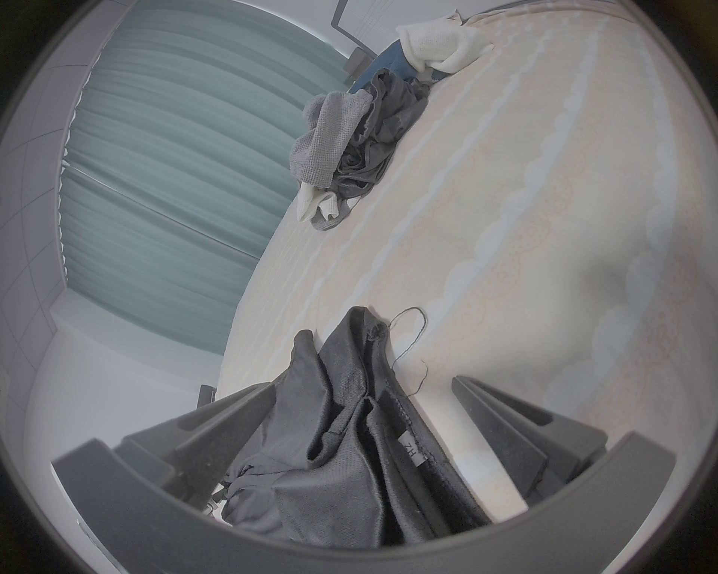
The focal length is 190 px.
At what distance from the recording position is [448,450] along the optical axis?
71 mm

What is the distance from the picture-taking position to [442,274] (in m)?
0.114

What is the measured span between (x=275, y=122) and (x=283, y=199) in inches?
22.55

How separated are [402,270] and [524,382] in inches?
4.14

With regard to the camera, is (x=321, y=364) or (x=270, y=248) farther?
(x=270, y=248)

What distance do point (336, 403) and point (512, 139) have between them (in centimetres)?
23.4

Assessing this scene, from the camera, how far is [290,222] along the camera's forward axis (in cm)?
74.4

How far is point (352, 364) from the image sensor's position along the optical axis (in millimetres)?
128

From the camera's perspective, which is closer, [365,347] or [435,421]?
[435,421]

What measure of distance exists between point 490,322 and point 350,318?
0.307ft

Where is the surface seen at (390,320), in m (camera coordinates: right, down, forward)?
(0.023, 0.023, 0.135)

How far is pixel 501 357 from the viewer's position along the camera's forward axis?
0.072 meters

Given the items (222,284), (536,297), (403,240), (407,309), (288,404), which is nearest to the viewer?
(536,297)

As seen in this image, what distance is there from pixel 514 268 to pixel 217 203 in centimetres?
175.1

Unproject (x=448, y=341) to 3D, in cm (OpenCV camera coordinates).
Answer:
(4.8, 2.9, 9.6)

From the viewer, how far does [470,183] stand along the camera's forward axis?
0.119 meters

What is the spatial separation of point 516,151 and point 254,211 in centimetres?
164.0

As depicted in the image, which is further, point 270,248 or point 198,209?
point 198,209

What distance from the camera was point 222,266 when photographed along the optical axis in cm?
153.1

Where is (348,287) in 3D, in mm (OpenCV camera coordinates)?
(-10, 0, 192)

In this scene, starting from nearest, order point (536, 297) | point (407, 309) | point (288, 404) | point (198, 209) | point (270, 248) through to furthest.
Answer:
point (536, 297), point (407, 309), point (288, 404), point (270, 248), point (198, 209)

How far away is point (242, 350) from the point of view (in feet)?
1.862

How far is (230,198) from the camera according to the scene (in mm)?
1233
